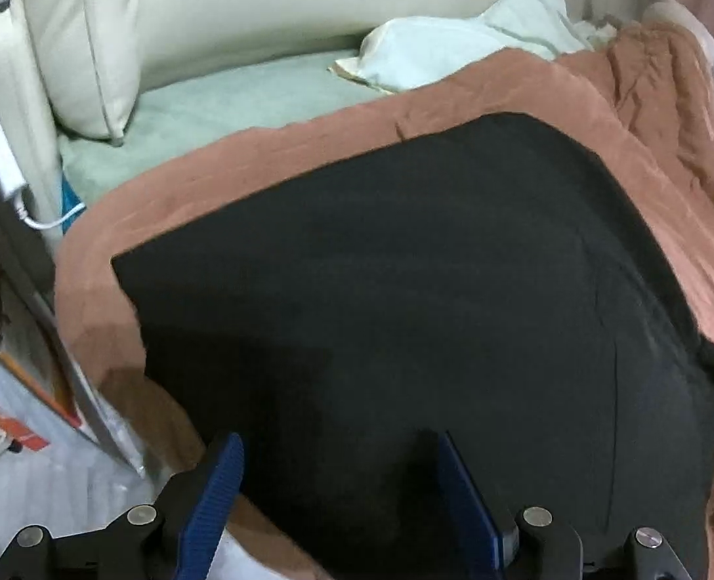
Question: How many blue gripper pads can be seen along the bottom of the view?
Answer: Two blue gripper pads can be seen.

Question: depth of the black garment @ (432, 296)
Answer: Somewhere near 160 mm.

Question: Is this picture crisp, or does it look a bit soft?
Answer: It looks a bit soft, with fine details smoothed over.

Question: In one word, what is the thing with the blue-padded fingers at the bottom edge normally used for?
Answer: Grasping

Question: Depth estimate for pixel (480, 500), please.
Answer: About 76 mm.

